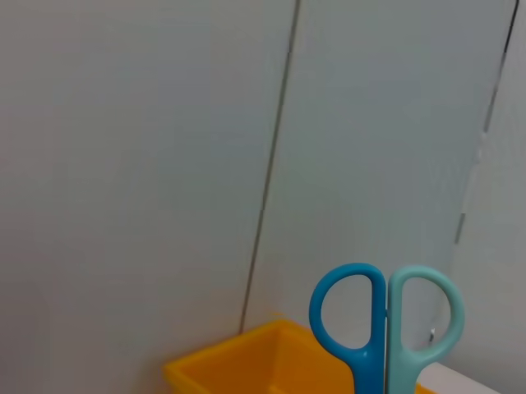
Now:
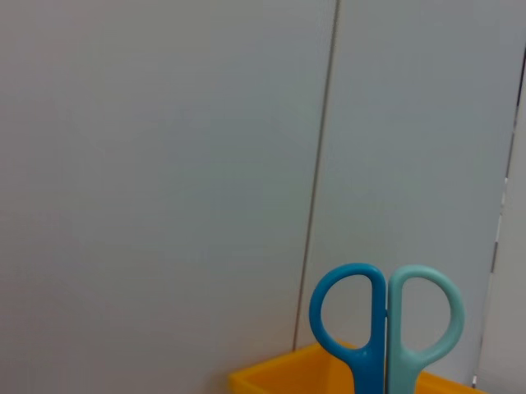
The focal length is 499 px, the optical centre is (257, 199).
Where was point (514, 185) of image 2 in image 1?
[488, 156]
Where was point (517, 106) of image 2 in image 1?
[500, 72]
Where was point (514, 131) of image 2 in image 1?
[494, 99]
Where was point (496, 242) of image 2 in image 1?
[462, 214]
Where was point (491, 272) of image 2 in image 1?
[456, 243]
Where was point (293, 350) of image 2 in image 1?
[240, 333]
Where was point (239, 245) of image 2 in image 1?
[181, 229]
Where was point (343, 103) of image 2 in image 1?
[309, 70]
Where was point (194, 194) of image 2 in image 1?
[127, 176]
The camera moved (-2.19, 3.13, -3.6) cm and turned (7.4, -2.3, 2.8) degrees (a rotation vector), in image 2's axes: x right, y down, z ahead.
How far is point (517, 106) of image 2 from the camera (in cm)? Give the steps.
In image 1: (500, 72)
Lens distortion: small
Without the rotation = (500, 72) rotated by (-7.4, 2.3, -2.8) degrees = (514, 125)
Parallax in y = 125 - 106 = 19 px
Pixels from centre = 125 - 199 = -74 px
Depth = (focal length * move down - pixels from centre * move ahead) / parallax = (499 * 3.13 - (-74) * (-3.6)) / 19 = (1561.87 - 266.4) / 19 = 1295.47 / 19 = 68.2 cm
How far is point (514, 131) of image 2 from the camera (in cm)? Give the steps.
In image 1: (494, 99)
Lens distortion: small
Without the rotation = (494, 99) rotated by (-7.4, 2.3, -2.8) degrees = (511, 152)
Parallax in y = 152 - 131 = 21 px
Pixels from centre = 152 - 199 = -47 px
Depth = (focal length * move down - pixels from centre * move ahead) / parallax = (499 * 3.13 - (-47) * (-3.6)) / 21 = (1561.87 - 169.2) / 21 = 1392.67 / 21 = 66.3 cm
